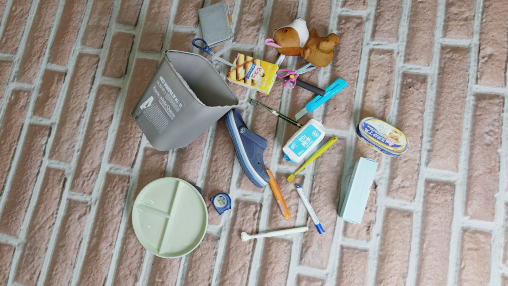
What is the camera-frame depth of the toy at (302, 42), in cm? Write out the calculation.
Edges: (275, 30), (333, 56)
Physical size across the line of sight ~ 18.7 cm
Apparent size = sqrt((333 - 275)**2 + (56 - 30)**2) = 64 px
Focal length ~ 360 px
Distance = focal length * physical size / apparent size = 360 * 18.7 / 64 = 105.2 cm
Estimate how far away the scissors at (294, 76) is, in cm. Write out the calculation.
Edges: (276, 75), (315, 67)
Physical size across the line of sight ~ 11.9 cm
Apparent size = sqrt((315 - 276)**2 + (75 - 67)**2) = 40 px
Distance = focal length * physical size / apparent size = 360 * 11.9 / 40 = 107.1 cm
